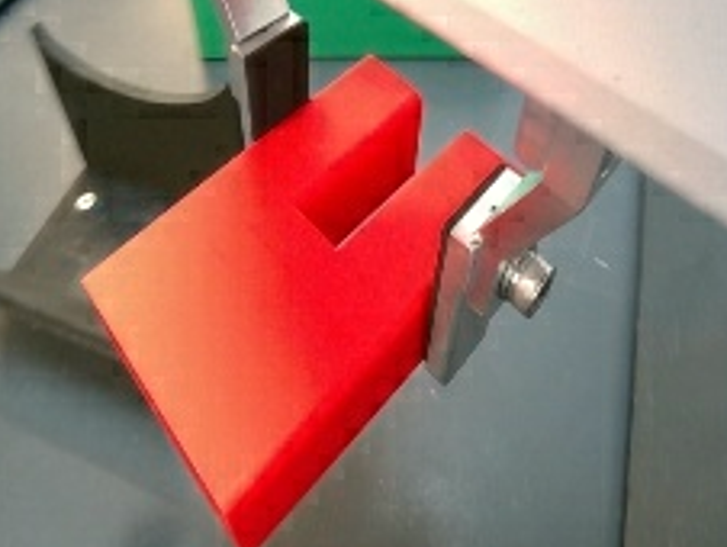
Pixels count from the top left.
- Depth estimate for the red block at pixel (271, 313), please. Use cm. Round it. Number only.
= 12
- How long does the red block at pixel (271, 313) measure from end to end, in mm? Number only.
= 105
